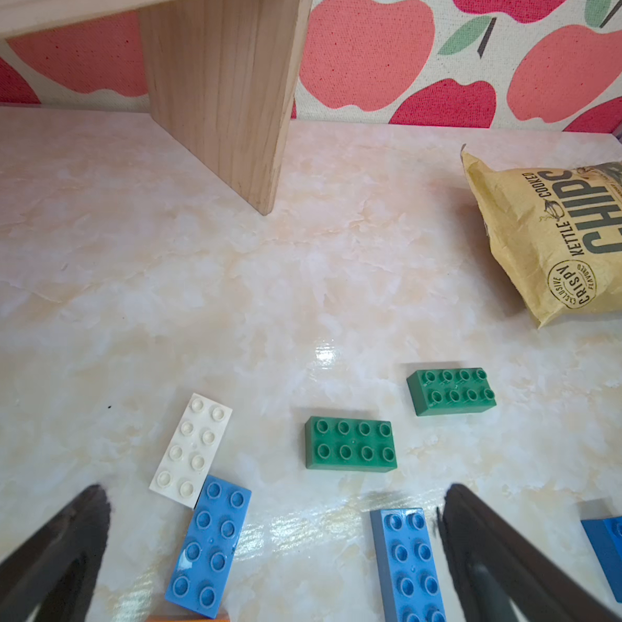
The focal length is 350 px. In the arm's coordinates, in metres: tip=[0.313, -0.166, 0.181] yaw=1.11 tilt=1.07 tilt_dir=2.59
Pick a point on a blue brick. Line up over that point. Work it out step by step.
Blue brick: pixel (208, 545)
Spot straight below the gripper: (239, 530)
Offset right in the image ~ -0.017 m
Offset up in the image ~ -0.008 m
Image right, in the arm's axes = (cos(yaw), sin(yaw)) = (cos(1.11), sin(1.11)) = (0.445, 0.896)
Image up, in the arm's axes = (-sin(yaw), cos(yaw)) = (-0.896, 0.445)
Move = offset right * image right + offset up * image up = -0.017 * (0.445, 0.896) + (-0.008) * (-0.896, 0.445) = (0.000, -0.019) m
New position = tip + move = (0.313, -0.166) + (0.000, -0.019) = (0.313, -0.185) m
Length of the move = sqrt(0.000**2 + (-0.019)**2) = 0.019 m
Lined up before moving (within 0.02 m)? 0.019 < 0.02, so yes
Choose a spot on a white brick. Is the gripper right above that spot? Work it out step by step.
White brick: pixel (192, 451)
Spot straight below the gripper: (239, 530)
Offset right in the image ~ -0.034 m
Offset up in the image ~ 0.042 m
Image right, in the arm's axes = (cos(yaw), sin(yaw)) = (cos(1.11), sin(1.11)) = (0.445, 0.896)
Image up, in the arm's axes = (-sin(yaw), cos(yaw)) = (-0.896, 0.445)
Move = offset right * image right + offset up * image up = -0.034 * (0.445, 0.896) + 0.042 * (-0.896, 0.445) = (-0.053, -0.012) m
New position = tip + move = (0.313, -0.166) + (-0.053, -0.012) = (0.260, -0.178) m
Length of the move = sqrt((-0.053)**2 + (-0.012)**2) = 0.054 m
Lined up (within 0.02 m)? 0.054 >= 0.02, so no
